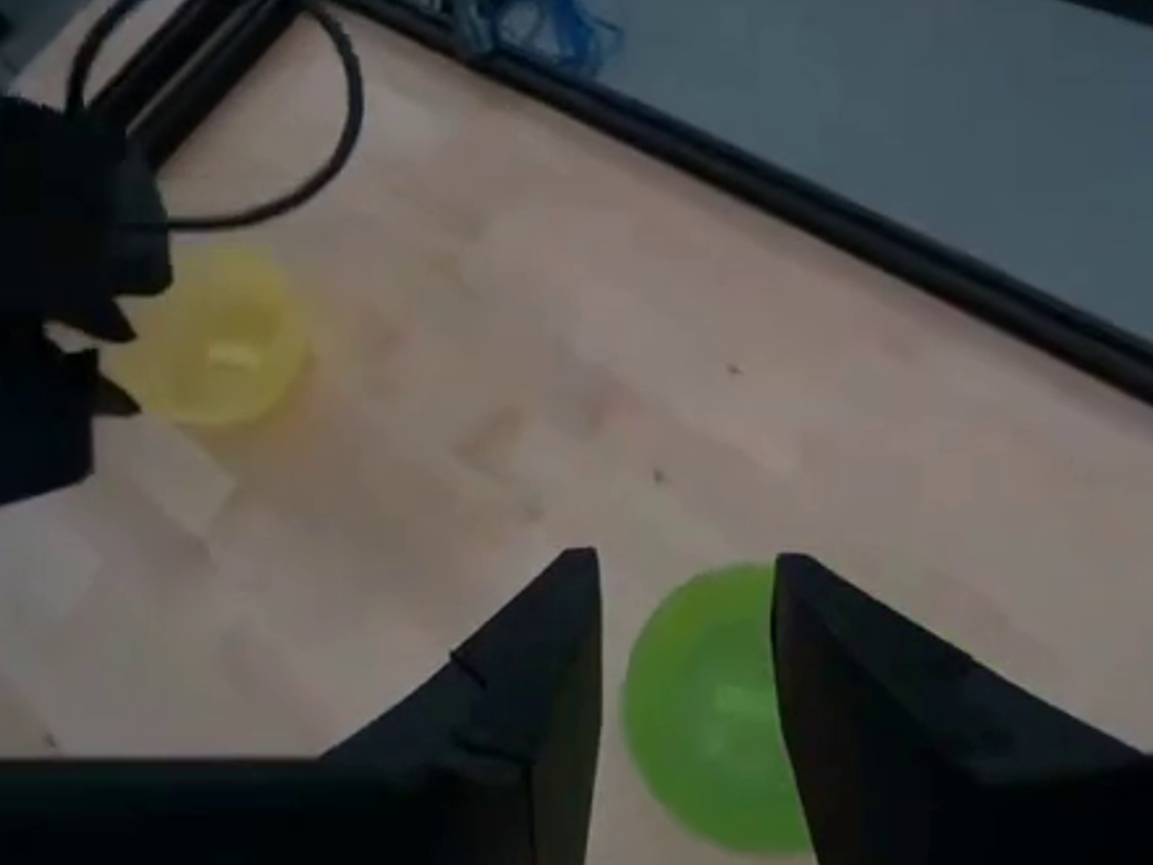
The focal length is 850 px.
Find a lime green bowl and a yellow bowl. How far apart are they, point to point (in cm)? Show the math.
Lime green bowl: at (700, 706), depth ≈ 41.0 cm
Yellow bowl: at (210, 363), depth ≈ 54.1 cm
Difference across the image ≈ 34.6 cm
Depth difference = 54.1 − 41.0 = 13.1 cm
Total distance = √(difference across the image² + depth difference²) = √(34.6² + 13.1²) = 37.0 cm
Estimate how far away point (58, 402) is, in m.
0.333
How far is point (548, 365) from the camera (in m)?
0.490
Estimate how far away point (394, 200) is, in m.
0.553
